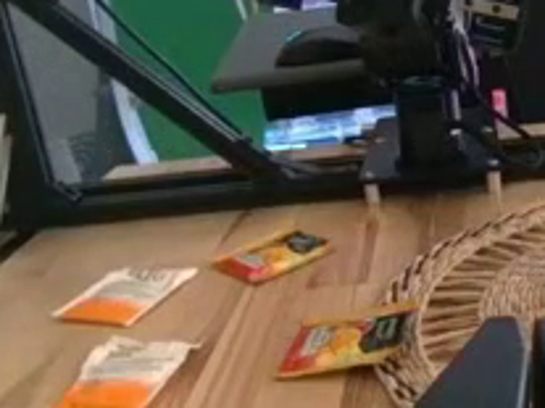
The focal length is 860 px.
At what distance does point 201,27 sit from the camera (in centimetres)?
300.9

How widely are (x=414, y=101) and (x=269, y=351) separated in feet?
0.963

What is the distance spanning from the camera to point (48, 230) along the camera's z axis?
2.670 feet

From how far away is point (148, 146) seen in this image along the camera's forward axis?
7.097 feet

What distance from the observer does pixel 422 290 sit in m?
0.549

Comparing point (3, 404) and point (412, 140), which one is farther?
point (412, 140)

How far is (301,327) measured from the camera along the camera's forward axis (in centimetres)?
53.9

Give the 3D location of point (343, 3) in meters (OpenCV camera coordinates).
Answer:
(0.047, -0.128, 0.550)

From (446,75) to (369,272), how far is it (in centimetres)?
20.0

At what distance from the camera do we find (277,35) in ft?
4.177

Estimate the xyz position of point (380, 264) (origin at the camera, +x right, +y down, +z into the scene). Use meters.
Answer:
(0.078, 0.043, 0.607)

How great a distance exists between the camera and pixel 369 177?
0.733 meters

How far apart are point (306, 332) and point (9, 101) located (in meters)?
0.380

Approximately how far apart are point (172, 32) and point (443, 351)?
2698 millimetres

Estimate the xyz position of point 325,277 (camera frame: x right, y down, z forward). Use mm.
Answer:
(39, 51, 604)

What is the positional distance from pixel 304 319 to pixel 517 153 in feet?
1.009

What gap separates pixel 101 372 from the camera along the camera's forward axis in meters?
0.534

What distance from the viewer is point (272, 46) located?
3.879ft

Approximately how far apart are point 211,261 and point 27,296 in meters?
0.132
